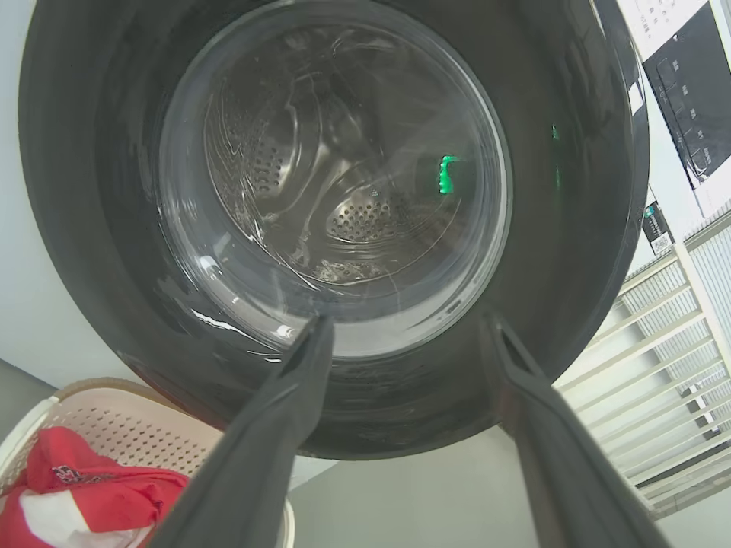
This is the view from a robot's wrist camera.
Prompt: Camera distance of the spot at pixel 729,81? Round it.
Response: 29 centimeters

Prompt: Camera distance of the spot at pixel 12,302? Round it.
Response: 48 centimeters

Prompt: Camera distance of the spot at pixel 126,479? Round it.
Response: 39 centimeters

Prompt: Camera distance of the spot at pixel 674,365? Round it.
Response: 152 centimeters

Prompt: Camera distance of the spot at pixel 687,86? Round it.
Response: 30 centimeters

